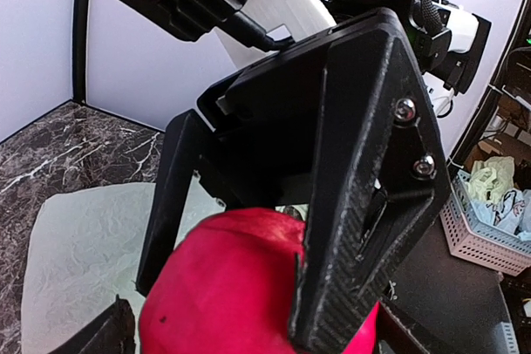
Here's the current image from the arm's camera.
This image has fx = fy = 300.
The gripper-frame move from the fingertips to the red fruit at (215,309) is 0.3 inches left, 1.3 inches up and 0.9 inches back.
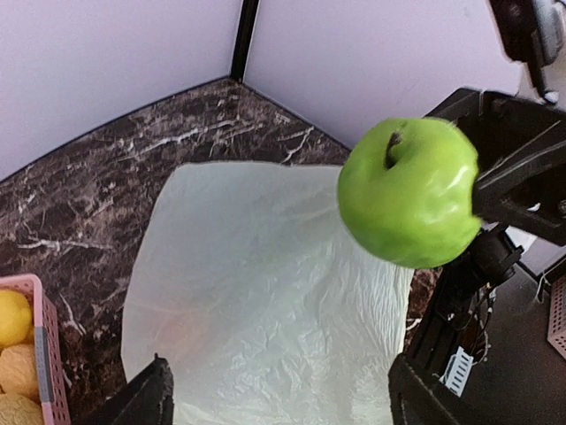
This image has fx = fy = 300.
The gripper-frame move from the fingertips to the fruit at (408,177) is 2.0 inches right, 2.1 inches up and 1.9 inches forward.
